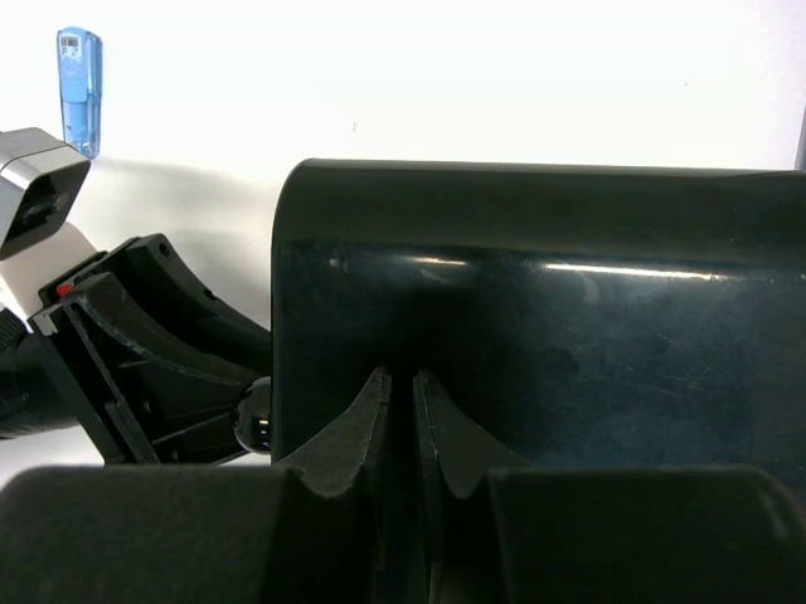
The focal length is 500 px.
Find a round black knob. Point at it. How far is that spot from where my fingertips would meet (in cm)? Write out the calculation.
Where the fingertips would meet: at (402, 380), depth ≈ 14.9 cm
Round black knob: at (253, 412), depth ≈ 18.7 cm
Ahead = object depth − fingertip depth = 18.7 − 14.9 = 3.8 cm
Right of the fingertips ≈ -5.7 cm
Down from the fingertips ≈ 1.8 cm
Straight-line distance = √(ahead² + right² + down²) = √(3.8² + (-5.7)² + 1.8²) = 7.1 cm
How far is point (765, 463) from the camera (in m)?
0.141
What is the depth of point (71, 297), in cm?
19.0
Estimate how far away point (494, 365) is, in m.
0.145
